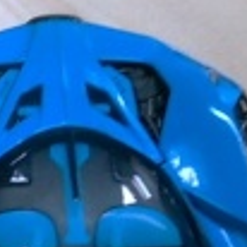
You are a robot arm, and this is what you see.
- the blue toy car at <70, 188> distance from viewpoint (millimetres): 76
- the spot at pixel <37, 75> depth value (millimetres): 82
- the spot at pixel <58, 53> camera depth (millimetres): 85
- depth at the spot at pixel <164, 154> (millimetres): 80
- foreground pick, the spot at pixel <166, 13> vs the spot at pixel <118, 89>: spot at pixel <118, 89>
